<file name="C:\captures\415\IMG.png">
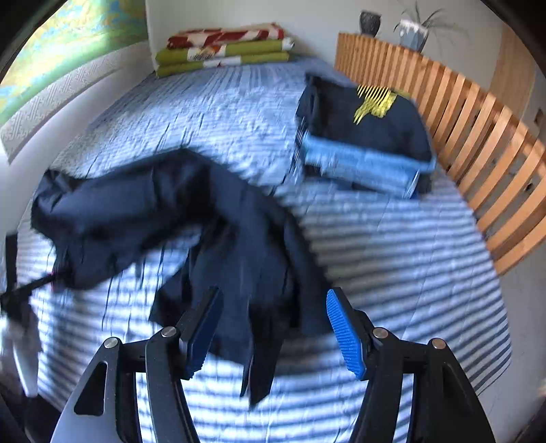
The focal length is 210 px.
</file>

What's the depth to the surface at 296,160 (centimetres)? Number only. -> 36.2
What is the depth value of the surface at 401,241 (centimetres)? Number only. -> 27.9
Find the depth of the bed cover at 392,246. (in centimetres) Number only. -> 27.4
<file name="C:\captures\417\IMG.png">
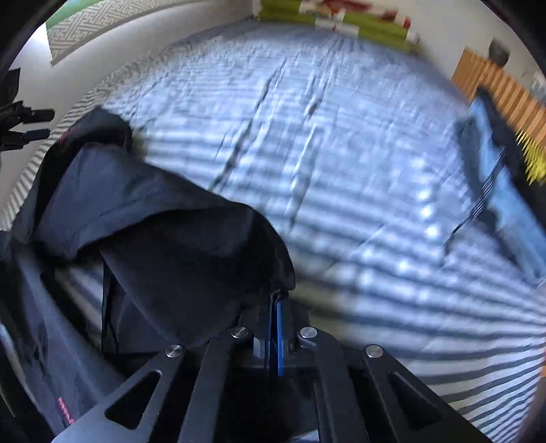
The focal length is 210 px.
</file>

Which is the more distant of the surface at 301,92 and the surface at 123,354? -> surface at 301,92
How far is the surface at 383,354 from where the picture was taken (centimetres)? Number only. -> 6.1
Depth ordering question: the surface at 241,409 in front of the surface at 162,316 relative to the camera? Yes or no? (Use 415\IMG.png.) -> yes
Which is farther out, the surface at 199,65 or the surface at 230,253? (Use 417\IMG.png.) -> surface at 199,65
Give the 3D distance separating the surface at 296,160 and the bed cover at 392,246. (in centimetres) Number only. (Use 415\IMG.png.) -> 22.0
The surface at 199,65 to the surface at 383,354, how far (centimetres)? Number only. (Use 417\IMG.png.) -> 53.7
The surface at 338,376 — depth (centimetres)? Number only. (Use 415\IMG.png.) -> 18.6
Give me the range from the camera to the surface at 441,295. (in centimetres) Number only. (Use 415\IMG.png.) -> 23.3
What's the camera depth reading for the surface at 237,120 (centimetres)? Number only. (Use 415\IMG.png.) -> 45.0
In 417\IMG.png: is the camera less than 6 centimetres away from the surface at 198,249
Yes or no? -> no
